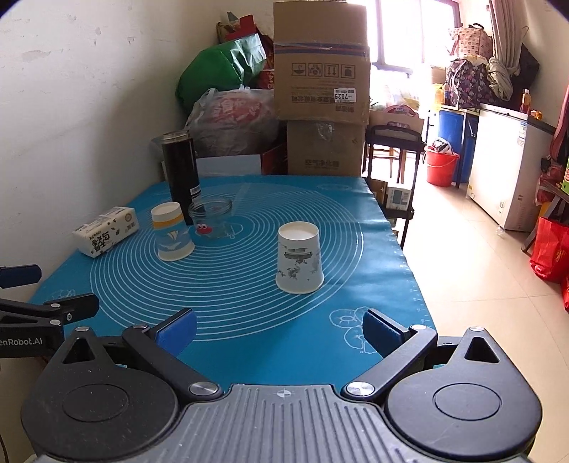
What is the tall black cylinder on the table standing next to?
It is standing next to a clear plastic cup and a cup with an orange band, near the left edge of the table.
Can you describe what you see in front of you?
I see a blue table with a pattern of thin curved lines, holding a few cups, a tall black cylinder and a small white box, with my black gripper fingers in the foreground and cardboard boxes, bags and a tiled floor beyond.
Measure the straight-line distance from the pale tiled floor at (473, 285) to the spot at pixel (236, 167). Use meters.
1.096 m
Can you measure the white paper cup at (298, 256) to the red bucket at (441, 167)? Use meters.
2.181 m
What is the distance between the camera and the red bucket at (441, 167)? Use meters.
1.910 m
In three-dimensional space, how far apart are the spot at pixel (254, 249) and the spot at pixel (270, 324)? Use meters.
0.168 m
